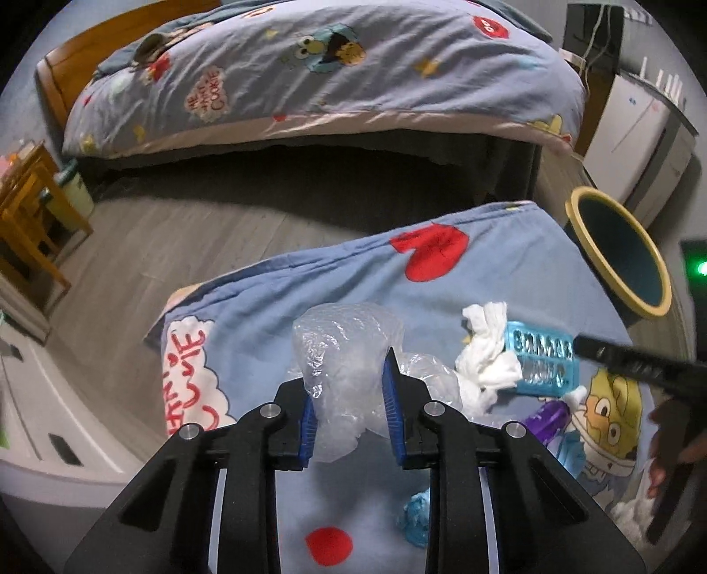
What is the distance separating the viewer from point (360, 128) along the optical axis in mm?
454

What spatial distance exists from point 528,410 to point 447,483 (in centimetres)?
21.0

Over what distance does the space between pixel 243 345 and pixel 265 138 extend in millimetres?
524

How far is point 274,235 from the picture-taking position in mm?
618

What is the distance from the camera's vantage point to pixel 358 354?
120 millimetres

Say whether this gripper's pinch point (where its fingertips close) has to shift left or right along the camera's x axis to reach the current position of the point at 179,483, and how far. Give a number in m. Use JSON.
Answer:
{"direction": "left", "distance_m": 0.041}

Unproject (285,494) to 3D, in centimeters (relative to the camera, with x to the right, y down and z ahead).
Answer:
(-5.2, 15.5, 16.1)

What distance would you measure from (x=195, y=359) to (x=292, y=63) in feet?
1.879

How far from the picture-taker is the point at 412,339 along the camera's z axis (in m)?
0.233

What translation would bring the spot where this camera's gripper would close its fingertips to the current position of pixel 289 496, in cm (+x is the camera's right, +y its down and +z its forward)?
(-4.9, 12.1, 3.0)

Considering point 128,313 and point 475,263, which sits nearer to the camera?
point 475,263

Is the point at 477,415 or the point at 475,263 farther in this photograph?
the point at 475,263

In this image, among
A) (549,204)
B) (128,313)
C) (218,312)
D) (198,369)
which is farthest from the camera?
(549,204)

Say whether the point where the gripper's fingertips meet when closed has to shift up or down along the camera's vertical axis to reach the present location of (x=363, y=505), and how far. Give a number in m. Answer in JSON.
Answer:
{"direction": "down", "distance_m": 0.127}

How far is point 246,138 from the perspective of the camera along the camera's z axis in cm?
55.4

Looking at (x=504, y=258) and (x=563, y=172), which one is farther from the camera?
(x=563, y=172)

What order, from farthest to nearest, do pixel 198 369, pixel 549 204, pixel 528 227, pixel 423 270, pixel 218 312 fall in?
pixel 549 204 > pixel 528 227 > pixel 423 270 > pixel 218 312 > pixel 198 369

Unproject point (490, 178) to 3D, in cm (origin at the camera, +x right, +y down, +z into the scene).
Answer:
(28.6, -23.9, 48.4)

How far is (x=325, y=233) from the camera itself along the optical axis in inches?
24.27

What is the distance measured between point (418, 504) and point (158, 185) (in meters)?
1.178

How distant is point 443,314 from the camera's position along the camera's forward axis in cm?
24.4

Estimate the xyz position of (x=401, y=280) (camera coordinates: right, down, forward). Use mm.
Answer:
(46, -11, 259)

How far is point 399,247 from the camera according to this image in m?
0.268

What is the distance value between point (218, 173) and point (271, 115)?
399 millimetres

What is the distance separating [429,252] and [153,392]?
22.53 inches

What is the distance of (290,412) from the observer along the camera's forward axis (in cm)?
7.8

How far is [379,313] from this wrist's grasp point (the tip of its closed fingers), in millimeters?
30
